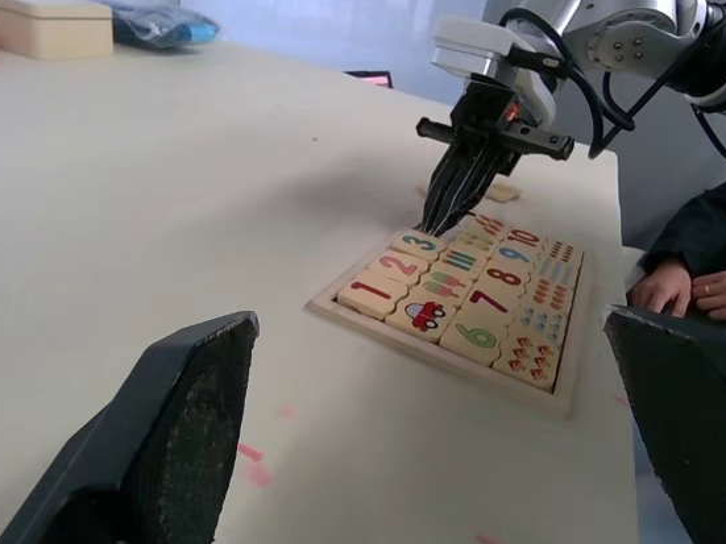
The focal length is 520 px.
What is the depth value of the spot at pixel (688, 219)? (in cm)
97 centimeters.
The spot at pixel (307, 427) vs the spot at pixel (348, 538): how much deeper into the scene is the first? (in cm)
3 centimeters.
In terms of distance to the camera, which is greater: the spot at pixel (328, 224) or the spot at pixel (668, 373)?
The spot at pixel (328, 224).
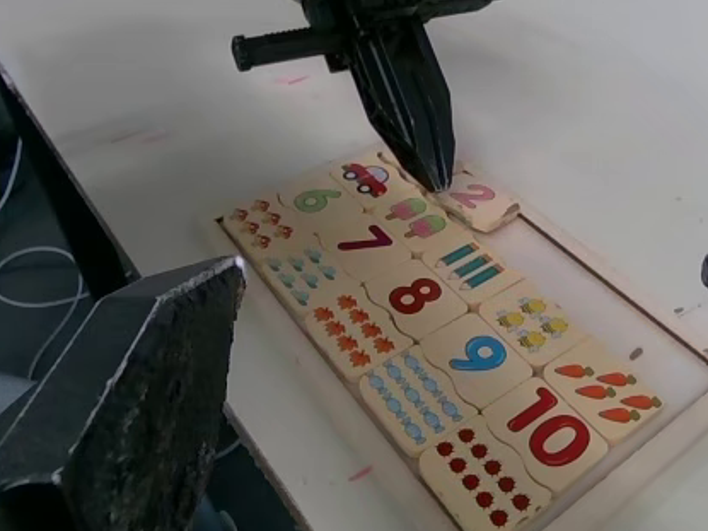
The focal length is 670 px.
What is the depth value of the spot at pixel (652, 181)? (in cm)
31 centimeters.
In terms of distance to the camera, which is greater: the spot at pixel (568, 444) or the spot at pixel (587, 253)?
The spot at pixel (587, 253).
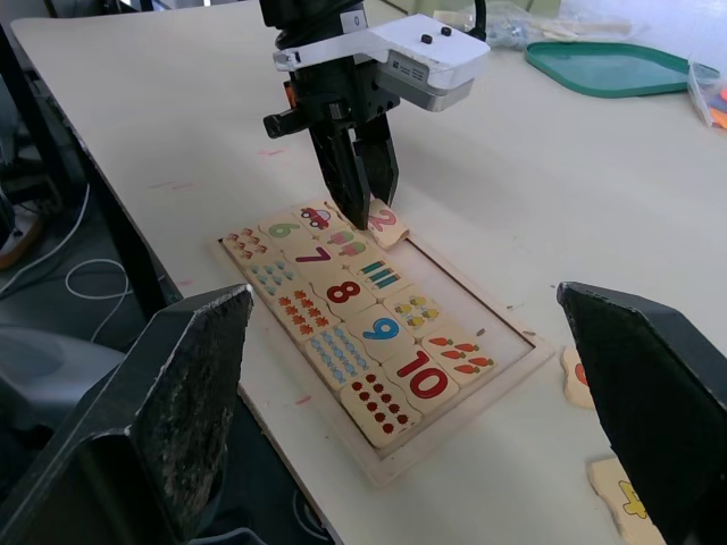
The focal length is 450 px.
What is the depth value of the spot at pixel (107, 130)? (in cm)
41 centimeters.
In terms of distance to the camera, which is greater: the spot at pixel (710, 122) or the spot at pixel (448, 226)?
The spot at pixel (710, 122).
